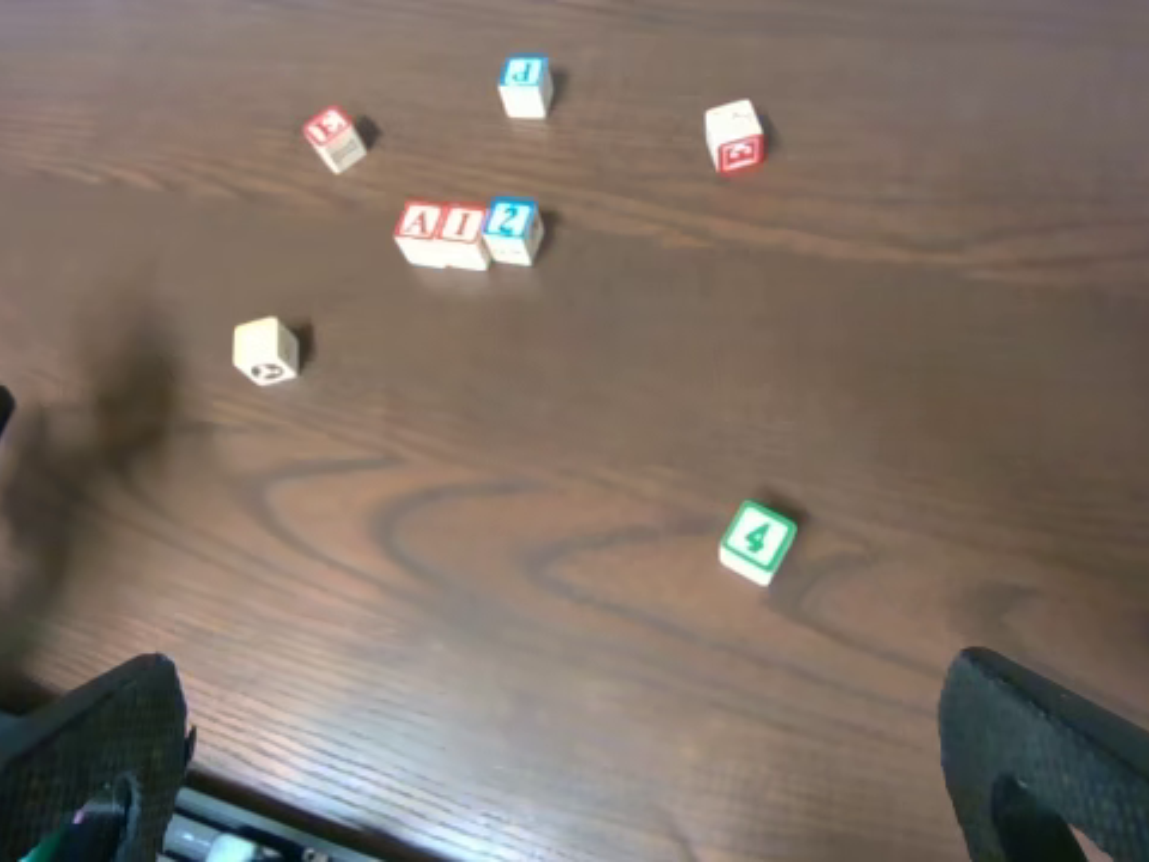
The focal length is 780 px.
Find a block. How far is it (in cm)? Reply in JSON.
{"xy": [762, 530], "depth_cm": 39.5}
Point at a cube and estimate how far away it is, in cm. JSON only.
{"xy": [527, 75], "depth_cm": 54.7}
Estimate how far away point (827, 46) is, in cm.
54.6
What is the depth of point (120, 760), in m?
0.082
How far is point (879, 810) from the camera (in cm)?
36.3
